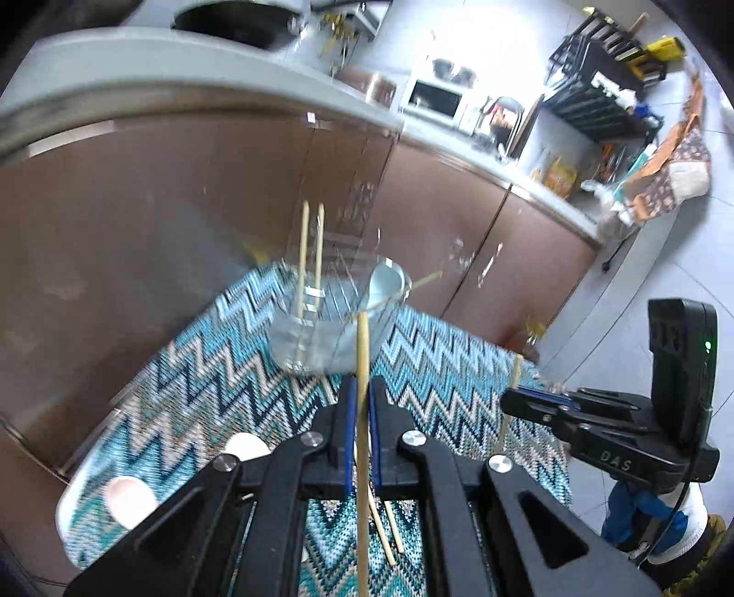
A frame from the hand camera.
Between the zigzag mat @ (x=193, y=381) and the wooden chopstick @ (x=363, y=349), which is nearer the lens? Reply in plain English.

Out of the wooden chopstick @ (x=363, y=349) and the zigzag mat @ (x=193, y=381), closest to the camera is the wooden chopstick.

